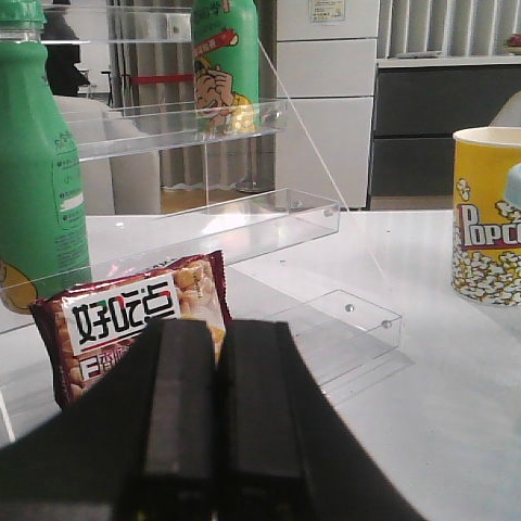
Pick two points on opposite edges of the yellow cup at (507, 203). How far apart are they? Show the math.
True span ≈ 19.8 cm
Edge pixels: (506, 305), (509, 127)
Span in the image = √((509 − 506)² + (305 − 127)²) = 178 px
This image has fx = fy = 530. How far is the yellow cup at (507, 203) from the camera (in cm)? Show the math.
Distance from the camera = focal length × true span / span in the image = 530 × 19.8 / 178 = 59.0 cm
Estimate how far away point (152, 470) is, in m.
0.070
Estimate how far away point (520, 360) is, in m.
0.482
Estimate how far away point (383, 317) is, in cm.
56.5
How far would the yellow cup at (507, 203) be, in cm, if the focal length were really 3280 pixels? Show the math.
Distance from the camera = focal length × true span / span in the image = 3280 × 19.8 / 178 = 364.9 cm
